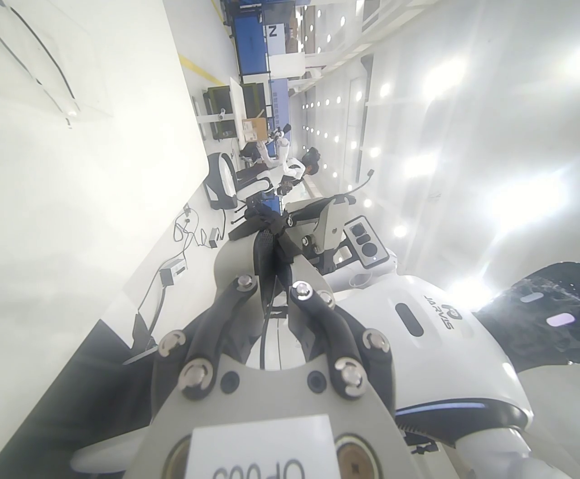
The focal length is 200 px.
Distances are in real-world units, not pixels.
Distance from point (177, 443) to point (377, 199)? Approx. 5.92 m
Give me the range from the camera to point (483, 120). Approx. 3.08 m
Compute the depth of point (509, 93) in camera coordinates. Approx. 2.77 m
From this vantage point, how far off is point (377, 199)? Approx. 5.27 m
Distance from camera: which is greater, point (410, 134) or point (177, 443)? Point (410, 134)
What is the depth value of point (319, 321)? Approx. 0.08 m
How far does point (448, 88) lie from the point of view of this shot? Approx. 3.44 m
